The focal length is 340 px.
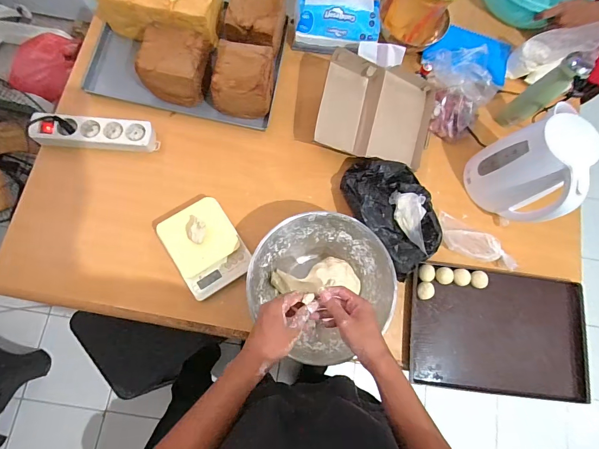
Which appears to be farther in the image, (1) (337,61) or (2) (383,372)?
(1) (337,61)

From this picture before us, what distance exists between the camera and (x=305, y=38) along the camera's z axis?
760mm

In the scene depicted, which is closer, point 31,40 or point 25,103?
point 25,103

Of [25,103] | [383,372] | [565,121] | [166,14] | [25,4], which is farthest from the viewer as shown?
[25,4]

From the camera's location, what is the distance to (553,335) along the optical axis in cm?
71.5

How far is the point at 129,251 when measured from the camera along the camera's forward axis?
693 mm

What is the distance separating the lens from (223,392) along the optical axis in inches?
17.16

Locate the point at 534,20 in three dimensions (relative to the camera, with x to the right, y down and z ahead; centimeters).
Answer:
(53.8, -46.6, 78.4)

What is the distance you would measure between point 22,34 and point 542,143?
1791mm

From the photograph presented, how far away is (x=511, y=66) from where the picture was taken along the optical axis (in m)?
0.818

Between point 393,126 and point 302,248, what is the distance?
32.8 centimetres

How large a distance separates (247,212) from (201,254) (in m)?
0.127

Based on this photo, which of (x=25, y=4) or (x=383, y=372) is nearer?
(x=383, y=372)

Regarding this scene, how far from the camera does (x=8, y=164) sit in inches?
43.63

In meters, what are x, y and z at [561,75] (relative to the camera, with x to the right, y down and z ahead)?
(0.485, -0.276, 0.635)

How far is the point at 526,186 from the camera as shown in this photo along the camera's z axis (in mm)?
653

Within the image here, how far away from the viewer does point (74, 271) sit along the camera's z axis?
0.667 meters

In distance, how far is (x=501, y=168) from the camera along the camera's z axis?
2.202 feet

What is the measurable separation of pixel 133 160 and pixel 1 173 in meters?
0.718

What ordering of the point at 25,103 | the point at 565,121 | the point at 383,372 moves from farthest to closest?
the point at 25,103
the point at 565,121
the point at 383,372

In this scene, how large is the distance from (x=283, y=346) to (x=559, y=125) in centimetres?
59.3

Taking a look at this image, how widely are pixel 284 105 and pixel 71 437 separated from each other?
1425 millimetres

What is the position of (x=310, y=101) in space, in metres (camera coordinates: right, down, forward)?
(0.026, -0.286, 0.797)
